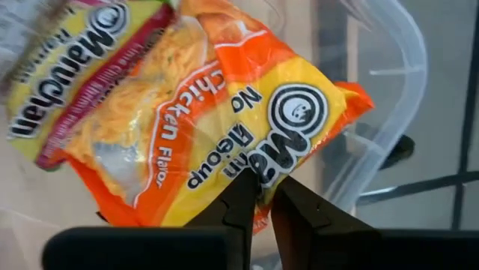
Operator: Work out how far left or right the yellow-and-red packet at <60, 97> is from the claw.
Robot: 11.2 centimetres to the left
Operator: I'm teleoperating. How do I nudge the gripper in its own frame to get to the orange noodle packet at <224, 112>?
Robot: 1.7 centimetres to the left; 2.8 centimetres up; 0.7 centimetres forward
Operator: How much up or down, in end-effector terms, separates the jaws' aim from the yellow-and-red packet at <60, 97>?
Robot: 2.8 centimetres up
